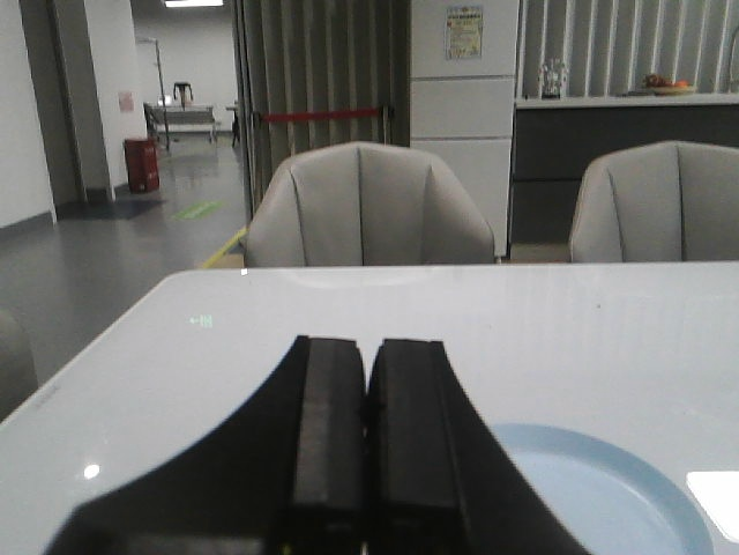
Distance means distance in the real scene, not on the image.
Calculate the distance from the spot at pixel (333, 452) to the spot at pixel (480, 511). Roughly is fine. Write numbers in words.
twenty-one millimetres
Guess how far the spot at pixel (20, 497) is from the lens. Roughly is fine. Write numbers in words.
four hundred fourteen millimetres
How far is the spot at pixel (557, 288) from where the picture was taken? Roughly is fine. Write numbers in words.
eight hundred six millimetres
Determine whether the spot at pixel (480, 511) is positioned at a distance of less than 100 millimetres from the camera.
yes
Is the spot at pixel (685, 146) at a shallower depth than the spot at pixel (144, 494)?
no
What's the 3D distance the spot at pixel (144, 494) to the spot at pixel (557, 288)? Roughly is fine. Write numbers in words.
seven hundred ninety-five millimetres
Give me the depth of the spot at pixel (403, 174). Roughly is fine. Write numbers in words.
one thousand one hundred fifty-six millimetres
